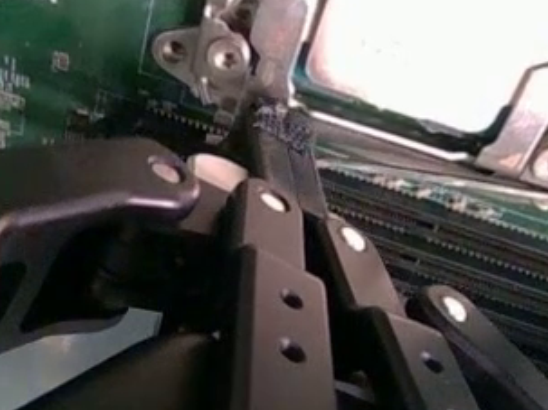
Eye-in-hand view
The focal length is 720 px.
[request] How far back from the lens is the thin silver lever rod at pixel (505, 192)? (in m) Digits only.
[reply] 0.158
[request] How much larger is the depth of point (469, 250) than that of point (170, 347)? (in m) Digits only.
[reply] 0.082
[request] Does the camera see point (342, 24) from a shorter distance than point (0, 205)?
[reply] No
